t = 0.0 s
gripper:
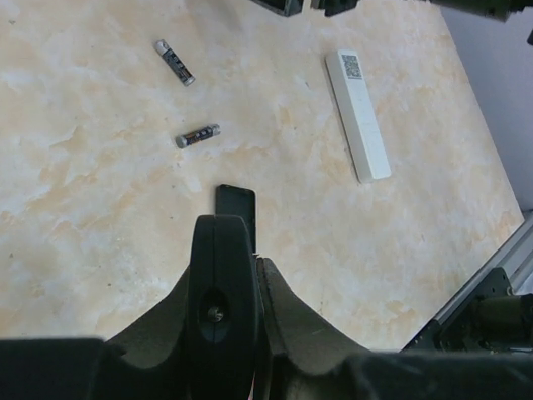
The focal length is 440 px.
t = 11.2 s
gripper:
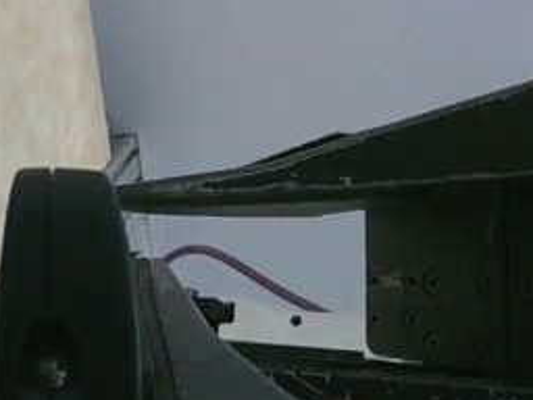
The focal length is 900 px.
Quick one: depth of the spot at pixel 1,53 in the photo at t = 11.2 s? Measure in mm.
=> 592
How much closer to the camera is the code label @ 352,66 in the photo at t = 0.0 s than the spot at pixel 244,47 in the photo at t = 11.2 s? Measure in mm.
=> 332
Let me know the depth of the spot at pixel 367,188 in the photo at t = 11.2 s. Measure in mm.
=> 201
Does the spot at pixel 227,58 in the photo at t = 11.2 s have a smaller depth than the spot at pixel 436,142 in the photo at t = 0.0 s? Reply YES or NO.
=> NO.
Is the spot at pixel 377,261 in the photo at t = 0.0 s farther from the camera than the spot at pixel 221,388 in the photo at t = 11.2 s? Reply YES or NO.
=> YES.
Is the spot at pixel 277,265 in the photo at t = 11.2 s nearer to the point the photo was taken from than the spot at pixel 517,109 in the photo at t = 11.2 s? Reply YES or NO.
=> NO.
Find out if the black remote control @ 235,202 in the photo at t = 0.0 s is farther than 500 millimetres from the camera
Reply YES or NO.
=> NO.
